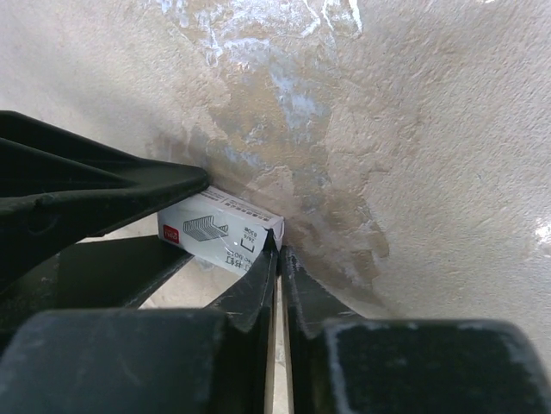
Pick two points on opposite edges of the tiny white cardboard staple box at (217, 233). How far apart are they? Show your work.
Physical size: about 3.1 cm
Edges: (206, 259), (233, 197)
Size in pixels = sqrt((233 - 206)^2 + (259 - 197)^2) = 68 px
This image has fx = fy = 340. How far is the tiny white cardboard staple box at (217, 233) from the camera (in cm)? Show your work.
Depth = focal length * physical size / size in pixels = 340 * 3.1 / 68 = 15.5 cm
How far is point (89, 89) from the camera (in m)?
0.17
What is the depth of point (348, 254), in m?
0.14
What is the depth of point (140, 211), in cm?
11.9
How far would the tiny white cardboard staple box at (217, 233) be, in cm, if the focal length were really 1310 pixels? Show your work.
Depth = focal length * physical size / size in pixels = 1310 * 3.1 / 68 = 59.7 cm
